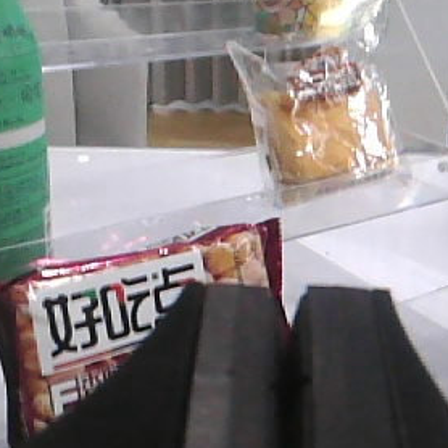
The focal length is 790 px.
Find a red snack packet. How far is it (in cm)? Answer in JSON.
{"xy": [66, 323], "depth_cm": 32.7}
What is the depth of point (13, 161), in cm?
34.8
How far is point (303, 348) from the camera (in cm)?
9.6
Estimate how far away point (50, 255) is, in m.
0.357
